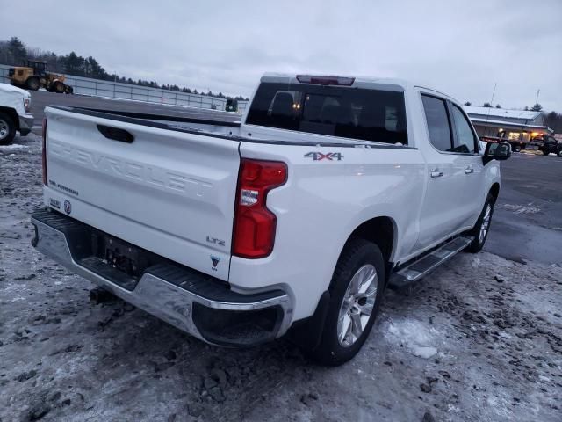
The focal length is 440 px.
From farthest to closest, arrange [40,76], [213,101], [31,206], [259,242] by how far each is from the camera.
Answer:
1. [213,101]
2. [40,76]
3. [31,206]
4. [259,242]

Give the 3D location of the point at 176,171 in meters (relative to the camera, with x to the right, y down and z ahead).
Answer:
(-0.56, -0.21, 2.36)

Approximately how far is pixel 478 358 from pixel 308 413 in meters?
1.67

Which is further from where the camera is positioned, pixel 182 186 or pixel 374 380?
pixel 374 380

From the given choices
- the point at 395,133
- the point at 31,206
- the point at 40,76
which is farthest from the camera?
the point at 40,76

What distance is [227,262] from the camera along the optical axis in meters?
2.27

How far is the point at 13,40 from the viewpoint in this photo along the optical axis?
7962cm

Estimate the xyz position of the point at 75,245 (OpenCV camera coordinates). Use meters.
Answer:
(-1.37, 0.23, 2.95)

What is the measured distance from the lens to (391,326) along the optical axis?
389 cm

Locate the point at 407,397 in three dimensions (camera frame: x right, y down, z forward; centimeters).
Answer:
(84, 124, 295)

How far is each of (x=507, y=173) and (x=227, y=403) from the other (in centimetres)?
2070

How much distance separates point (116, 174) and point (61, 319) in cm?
144

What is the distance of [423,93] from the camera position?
405cm

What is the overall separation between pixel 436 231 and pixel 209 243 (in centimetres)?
285

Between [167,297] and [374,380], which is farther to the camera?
[374,380]

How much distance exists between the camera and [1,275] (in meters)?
3.95

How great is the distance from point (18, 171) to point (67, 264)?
5954 millimetres

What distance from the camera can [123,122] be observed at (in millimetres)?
2619

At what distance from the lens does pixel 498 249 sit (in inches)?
274

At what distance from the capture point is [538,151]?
51.3 m

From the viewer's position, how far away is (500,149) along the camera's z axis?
530 cm

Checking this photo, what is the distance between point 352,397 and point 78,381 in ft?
5.66

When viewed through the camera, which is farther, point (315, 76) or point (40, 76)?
point (40, 76)
